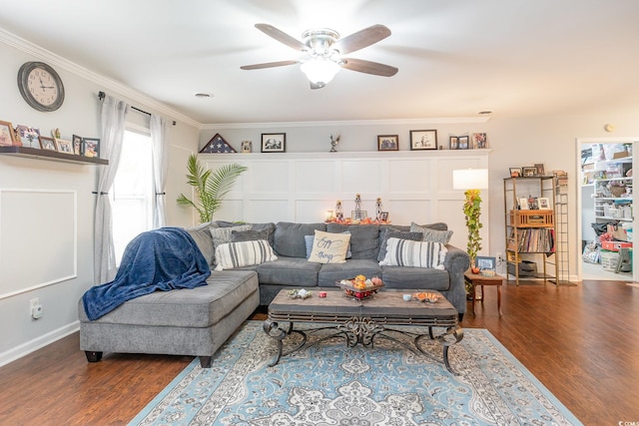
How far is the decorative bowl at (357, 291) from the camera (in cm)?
262.1
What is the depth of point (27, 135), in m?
2.658
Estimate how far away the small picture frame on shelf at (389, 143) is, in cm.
525.4
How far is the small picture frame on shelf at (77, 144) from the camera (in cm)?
306.6
